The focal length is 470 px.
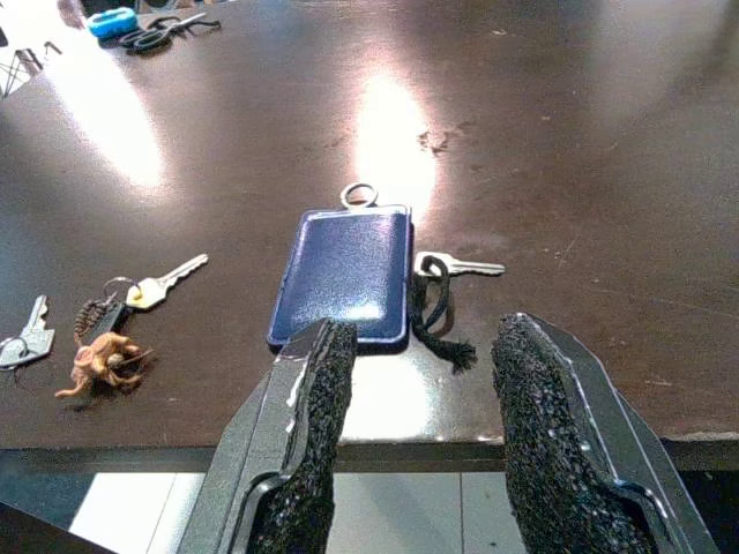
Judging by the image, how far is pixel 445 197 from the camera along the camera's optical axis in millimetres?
301

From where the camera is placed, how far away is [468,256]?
261 millimetres

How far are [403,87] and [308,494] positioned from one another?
404 millimetres

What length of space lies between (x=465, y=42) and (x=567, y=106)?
16.6cm

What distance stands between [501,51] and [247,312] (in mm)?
354

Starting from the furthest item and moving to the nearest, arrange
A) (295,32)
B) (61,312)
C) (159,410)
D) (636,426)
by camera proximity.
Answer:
(295,32)
(61,312)
(159,410)
(636,426)

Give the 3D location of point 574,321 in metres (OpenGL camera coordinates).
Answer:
(0.093, -0.021, -0.223)

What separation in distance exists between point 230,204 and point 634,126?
11.29 inches

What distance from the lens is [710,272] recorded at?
22.9 centimetres

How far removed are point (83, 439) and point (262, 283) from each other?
114mm

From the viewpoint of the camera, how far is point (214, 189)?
1.130 ft

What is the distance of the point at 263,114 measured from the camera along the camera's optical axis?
42.1 cm

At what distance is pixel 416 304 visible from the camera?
0.776 ft

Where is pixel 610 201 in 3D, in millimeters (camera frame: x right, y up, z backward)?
(136, 45, -276)

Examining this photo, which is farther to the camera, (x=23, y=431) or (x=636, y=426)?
(x=23, y=431)

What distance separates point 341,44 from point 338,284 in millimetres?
375

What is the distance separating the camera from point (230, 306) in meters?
0.259

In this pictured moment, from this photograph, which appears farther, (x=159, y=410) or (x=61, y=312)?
(x=61, y=312)

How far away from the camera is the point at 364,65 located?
1.526 feet

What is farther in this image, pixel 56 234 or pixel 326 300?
pixel 56 234

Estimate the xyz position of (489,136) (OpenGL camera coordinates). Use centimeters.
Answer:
(8.1, 10.4, -34.3)

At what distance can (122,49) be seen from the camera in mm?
625

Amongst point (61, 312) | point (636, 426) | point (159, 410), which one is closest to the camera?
point (636, 426)
